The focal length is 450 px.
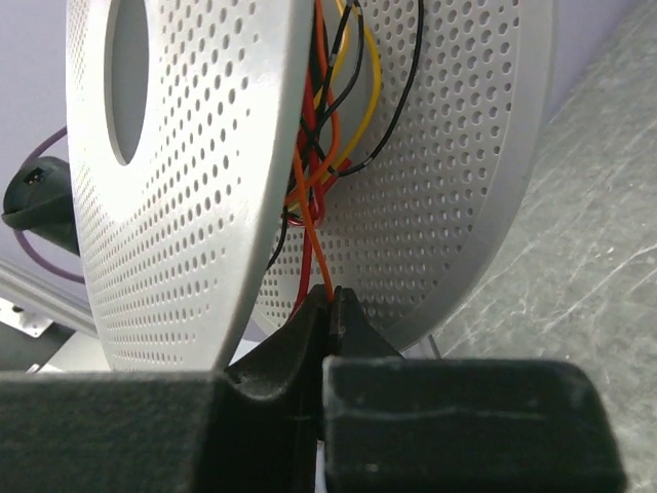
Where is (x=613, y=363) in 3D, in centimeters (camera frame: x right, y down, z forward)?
(20.7, 8.4, 31.0)

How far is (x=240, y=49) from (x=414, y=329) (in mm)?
94

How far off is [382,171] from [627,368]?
26.6 centimetres

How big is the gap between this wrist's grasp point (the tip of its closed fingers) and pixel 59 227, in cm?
23.6

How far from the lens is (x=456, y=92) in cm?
12.0

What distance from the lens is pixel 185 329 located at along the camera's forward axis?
0.111 metres

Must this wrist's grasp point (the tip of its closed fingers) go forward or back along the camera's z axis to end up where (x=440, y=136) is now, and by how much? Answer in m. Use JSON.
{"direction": "back", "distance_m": 0.024}

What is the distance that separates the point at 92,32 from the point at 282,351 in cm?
13.8

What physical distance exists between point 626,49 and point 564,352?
0.422 m

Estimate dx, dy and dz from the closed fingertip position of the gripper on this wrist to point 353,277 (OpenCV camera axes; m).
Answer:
(0.006, -0.007, 0.008)

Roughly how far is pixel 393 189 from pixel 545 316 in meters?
0.337

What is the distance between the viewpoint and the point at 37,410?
0.108 feet

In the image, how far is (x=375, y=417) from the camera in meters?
0.031

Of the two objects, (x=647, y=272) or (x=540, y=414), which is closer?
(x=540, y=414)

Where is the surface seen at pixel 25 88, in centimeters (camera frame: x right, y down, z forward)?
(-43.7, -22.8, 66.1)

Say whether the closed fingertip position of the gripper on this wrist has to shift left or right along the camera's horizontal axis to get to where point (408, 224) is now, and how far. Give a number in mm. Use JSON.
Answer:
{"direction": "right", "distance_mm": 22}

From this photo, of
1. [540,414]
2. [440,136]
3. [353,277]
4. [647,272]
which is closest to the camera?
[540,414]

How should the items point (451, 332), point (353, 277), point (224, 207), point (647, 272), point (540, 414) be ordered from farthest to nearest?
point (451, 332) > point (647, 272) > point (353, 277) > point (224, 207) > point (540, 414)

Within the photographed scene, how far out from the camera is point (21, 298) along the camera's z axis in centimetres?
75.7

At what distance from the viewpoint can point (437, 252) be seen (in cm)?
12.9

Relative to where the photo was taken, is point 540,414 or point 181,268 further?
point 181,268

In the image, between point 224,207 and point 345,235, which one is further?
point 345,235

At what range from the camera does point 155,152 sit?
0.124 meters

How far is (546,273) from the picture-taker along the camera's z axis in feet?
1.460

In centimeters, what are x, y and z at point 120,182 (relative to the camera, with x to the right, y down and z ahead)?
(-6.9, -2.1, 15.1)

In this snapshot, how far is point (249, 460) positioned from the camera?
0.146ft

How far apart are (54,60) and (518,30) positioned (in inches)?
28.56
